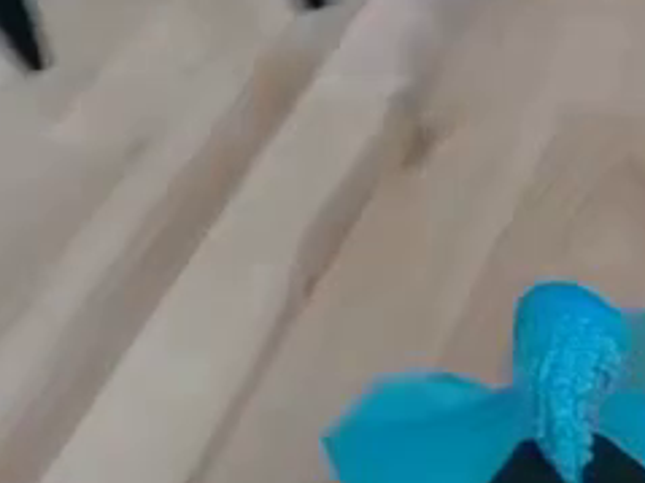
**which is nearer, the spot at pixel (x=20, y=273) or the spot at pixel (x=260, y=454)
Options: the spot at pixel (x=20, y=273) | the spot at pixel (x=260, y=454)**
the spot at pixel (x=260, y=454)

**In the actual world, the spot at pixel (x=260, y=454) is how far from the spot at pixel (x=20, y=273)?
Options: 0.058 m | 0.120 m**
0.120 m

**Range to the spot at pixel (x=214, y=244)?
Options: 0.286 m | 0.469 m**
0.286 m

**Where along the depth axis is the spot at pixel (x=228, y=98), counting from the camera?
Options: 0.875 m | 0.331 m | 0.538 m**
0.331 m

**Determine whether the spot at pixel (x=149, y=403) or the spot at pixel (x=130, y=244) is closer to the camera.
Options: the spot at pixel (x=149, y=403) | the spot at pixel (x=130, y=244)**
the spot at pixel (x=149, y=403)

**What's the range from the camera to the spot at pixel (x=605, y=114)?
Options: 0.264 m | 0.468 m**
0.264 m

**Please give distance of the spot at pixel (x=149, y=403) from the spot at pixel (x=605, y=114).
Options: 1.211 m | 0.159 m | 0.616 m | 0.314 m**
0.159 m

**How distant is the spot at pixel (x=130, y=244) from the spot at pixel (x=228, y=98)?
Options: 0.179 m | 0.067 m | 0.109 m**
0.067 m

